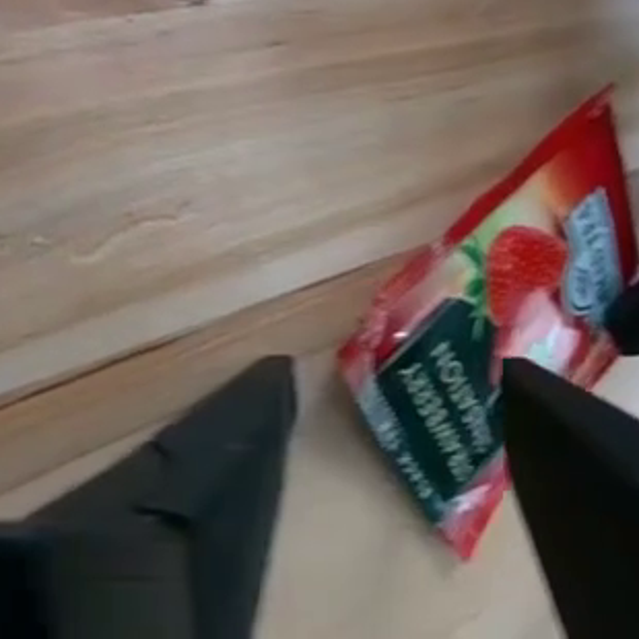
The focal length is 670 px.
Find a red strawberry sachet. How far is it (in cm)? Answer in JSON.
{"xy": [499, 295], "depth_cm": 12.1}
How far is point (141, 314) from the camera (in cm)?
8.8
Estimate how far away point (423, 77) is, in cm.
10.4
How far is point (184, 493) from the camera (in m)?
0.061
